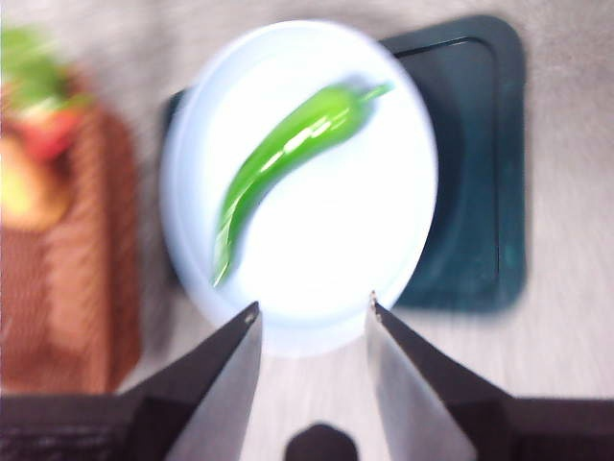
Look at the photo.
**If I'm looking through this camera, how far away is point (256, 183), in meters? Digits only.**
0.283

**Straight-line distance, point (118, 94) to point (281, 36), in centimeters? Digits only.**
20.5

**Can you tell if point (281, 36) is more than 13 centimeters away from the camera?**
yep

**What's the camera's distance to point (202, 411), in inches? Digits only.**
3.1

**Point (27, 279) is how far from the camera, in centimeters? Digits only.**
43.7

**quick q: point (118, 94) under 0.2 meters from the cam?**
nope

